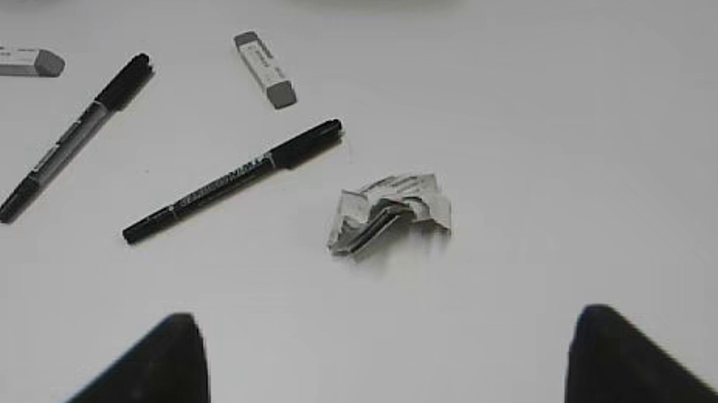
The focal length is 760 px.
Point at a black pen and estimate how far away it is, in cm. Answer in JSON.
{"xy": [298, 149], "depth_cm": 44.2}
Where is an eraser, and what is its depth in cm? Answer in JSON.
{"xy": [253, 51], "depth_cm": 49.0}
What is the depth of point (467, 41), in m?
0.519
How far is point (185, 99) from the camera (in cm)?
47.6
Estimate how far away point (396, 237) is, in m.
0.416
